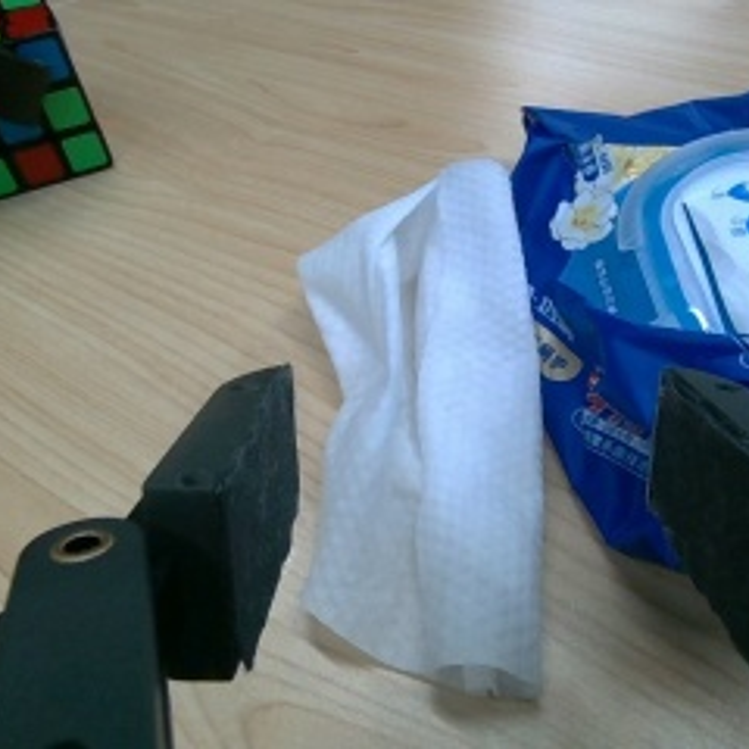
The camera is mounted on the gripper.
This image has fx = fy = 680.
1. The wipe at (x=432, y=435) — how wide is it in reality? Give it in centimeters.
Roughly 5.0 centimeters.
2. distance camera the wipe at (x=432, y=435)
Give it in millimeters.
Roughly 162 millimeters.
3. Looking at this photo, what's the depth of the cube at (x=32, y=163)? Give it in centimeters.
Roughly 27.4 centimeters.
